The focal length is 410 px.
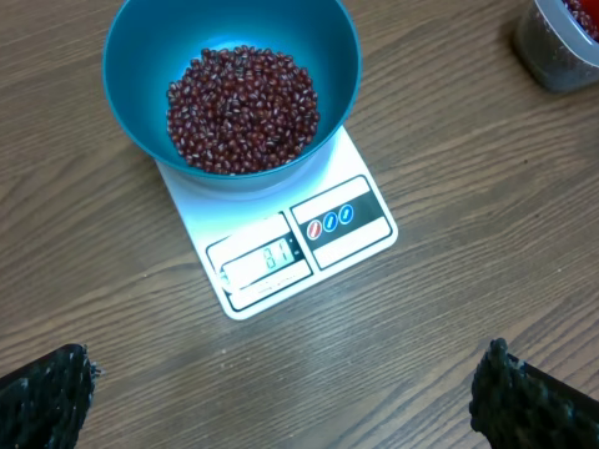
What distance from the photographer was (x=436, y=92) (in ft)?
1.253

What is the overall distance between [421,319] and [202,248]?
0.183 meters

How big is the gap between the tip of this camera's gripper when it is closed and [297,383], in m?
0.233

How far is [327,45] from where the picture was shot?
301mm

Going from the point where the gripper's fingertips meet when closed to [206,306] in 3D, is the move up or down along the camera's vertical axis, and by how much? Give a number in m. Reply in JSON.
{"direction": "down", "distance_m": 0.031}

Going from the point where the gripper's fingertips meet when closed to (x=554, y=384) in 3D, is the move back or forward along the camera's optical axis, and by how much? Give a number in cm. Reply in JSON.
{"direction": "back", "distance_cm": 2.0}

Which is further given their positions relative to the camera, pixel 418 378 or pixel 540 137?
pixel 540 137

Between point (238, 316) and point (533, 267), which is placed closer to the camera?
point (238, 316)

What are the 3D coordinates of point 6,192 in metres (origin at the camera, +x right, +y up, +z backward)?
(-0.246, 0.027, -0.332)

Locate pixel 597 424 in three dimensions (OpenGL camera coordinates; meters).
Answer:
(0.046, -0.031, -0.063)

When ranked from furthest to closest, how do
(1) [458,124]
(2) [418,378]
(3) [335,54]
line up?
(1) [458,124] → (2) [418,378] → (3) [335,54]

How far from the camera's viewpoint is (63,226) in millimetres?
328

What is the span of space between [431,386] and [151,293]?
23.2 cm

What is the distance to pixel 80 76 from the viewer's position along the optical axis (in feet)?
1.189

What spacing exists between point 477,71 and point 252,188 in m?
0.254

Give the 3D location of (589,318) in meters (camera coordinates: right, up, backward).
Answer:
(0.241, -0.078, -0.339)

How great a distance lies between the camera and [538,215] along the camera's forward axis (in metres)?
0.359

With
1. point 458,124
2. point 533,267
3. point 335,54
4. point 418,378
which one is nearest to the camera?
point 335,54

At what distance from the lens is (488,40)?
401mm

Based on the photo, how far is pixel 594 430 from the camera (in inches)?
2.47

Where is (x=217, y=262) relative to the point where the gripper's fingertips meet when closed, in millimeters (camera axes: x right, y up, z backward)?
(-60, 5, -215)

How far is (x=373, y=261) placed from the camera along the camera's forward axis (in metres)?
0.338

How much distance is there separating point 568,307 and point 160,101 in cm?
37.1

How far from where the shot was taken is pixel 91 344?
0.307m

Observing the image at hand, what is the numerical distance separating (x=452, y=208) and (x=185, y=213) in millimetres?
225

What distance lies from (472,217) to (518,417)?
0.295 m
